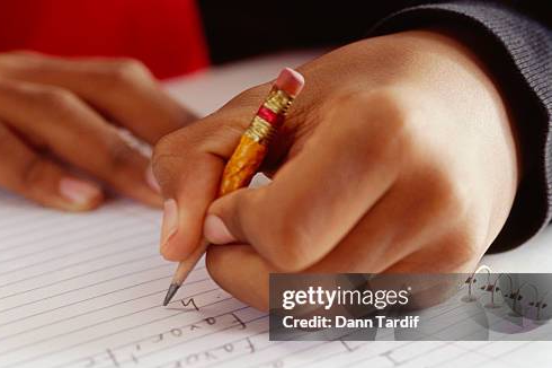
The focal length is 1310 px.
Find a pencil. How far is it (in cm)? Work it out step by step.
Position in the image: (247, 156)
Opposite edges: (166, 303), (294, 70)
Size in the image = √((294 − 166)² + (303 − 70)²) = 266 px
Real size ≈ 7.0 cm
Depth = focal length × real size ÷ size in the image = 1310 × 7.0 ÷ 266 = 34.5 cm
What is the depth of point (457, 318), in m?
0.356
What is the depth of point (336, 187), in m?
0.323
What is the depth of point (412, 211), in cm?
33.0
